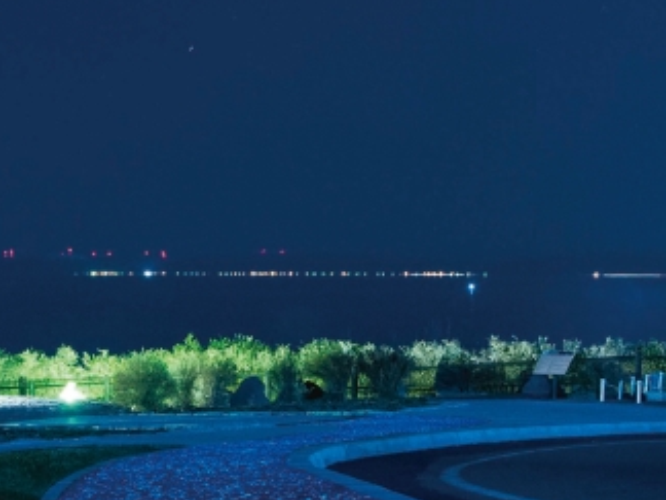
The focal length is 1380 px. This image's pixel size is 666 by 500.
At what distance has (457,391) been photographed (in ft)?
101

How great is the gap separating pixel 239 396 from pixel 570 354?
24.2ft

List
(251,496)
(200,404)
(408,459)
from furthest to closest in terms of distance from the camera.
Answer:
1. (200,404)
2. (408,459)
3. (251,496)

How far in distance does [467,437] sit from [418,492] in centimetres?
542

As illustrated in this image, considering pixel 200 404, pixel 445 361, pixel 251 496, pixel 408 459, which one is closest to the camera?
pixel 251 496

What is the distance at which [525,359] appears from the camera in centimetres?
3231

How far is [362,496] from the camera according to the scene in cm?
1238

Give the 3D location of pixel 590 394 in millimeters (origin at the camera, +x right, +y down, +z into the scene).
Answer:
(5354, 3005, 29918)

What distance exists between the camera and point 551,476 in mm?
15434

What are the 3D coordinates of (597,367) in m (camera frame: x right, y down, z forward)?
(5.67, 2.53, 30.93)

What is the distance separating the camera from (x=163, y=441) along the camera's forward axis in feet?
60.9

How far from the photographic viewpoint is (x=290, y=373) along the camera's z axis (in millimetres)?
28601

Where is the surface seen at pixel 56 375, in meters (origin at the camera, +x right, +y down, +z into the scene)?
(-6.39, 2.92, 31.63)

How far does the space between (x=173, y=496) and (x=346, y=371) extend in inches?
642

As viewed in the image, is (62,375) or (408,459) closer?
(408,459)

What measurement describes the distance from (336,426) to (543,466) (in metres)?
4.64

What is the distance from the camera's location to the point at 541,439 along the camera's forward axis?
20.0 meters

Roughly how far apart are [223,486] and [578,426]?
28.7 feet

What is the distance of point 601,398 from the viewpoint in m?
28.6

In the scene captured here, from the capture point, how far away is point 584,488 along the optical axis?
1436cm

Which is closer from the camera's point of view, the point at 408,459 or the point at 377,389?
the point at 408,459

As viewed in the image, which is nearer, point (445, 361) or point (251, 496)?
point (251, 496)

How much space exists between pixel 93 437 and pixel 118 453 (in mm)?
2488
